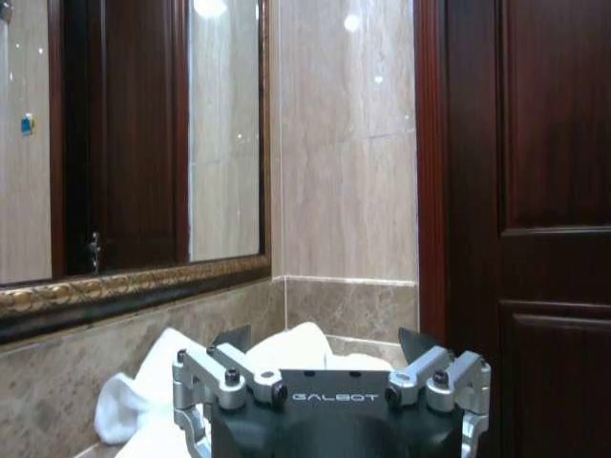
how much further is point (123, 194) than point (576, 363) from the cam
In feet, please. 2.0 feet
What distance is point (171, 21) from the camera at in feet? 4.0 feet
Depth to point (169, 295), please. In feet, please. 1.7 feet
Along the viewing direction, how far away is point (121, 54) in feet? 4.4 feet
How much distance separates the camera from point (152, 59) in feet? 4.2 feet
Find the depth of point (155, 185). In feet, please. 4.1 feet
